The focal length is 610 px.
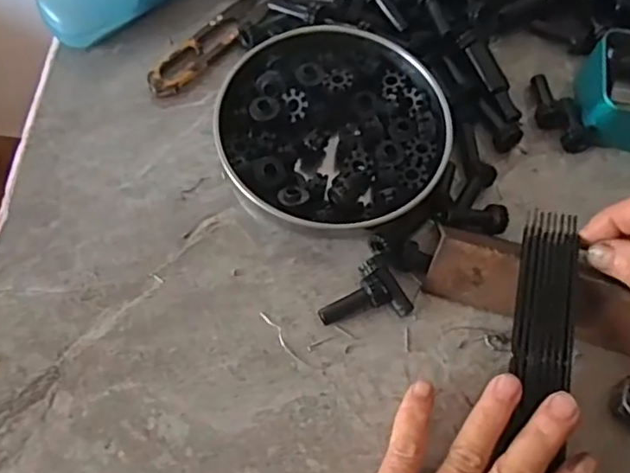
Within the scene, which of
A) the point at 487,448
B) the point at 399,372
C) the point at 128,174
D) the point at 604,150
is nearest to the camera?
the point at 487,448

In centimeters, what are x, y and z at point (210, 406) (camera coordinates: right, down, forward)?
(-5.6, 9.1, 31.4)

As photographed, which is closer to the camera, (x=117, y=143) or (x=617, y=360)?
(x=617, y=360)

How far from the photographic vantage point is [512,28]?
45.3cm

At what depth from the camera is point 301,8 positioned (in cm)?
43.3

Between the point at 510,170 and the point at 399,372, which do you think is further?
the point at 510,170

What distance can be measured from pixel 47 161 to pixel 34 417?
0.519ft

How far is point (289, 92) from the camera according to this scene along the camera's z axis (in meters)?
0.379

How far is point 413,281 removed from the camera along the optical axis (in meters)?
0.358

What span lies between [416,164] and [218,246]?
131 mm

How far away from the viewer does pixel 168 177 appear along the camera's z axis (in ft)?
1.232

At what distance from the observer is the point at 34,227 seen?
35.1 centimetres

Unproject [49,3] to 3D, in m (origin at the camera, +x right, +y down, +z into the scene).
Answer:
(-0.172, -0.150, 0.391)

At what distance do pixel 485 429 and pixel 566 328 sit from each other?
0.240ft

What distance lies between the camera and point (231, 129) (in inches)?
14.81

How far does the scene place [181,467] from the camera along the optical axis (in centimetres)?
29.9

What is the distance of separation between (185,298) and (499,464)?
0.186 m

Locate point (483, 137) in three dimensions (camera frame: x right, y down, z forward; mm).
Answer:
(108, -63, 407)

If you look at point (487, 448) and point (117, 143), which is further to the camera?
point (117, 143)

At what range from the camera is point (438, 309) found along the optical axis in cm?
35.4

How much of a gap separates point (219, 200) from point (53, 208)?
100mm

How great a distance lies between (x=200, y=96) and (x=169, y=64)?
0.031 meters

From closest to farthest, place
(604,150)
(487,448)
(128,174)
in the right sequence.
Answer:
(487,448)
(128,174)
(604,150)
